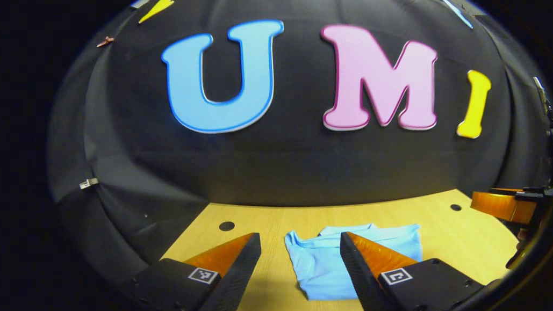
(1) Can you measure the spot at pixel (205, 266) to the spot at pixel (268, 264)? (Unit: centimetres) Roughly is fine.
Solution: 34 centimetres
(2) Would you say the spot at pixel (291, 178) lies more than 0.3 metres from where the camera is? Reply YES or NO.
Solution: YES
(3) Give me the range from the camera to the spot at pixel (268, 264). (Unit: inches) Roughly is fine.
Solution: 13 inches
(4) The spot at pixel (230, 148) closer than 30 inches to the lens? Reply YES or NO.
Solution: YES
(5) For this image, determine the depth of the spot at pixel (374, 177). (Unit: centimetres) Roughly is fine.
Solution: 44 centimetres
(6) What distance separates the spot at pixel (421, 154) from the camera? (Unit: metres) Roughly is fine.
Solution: 0.37 metres
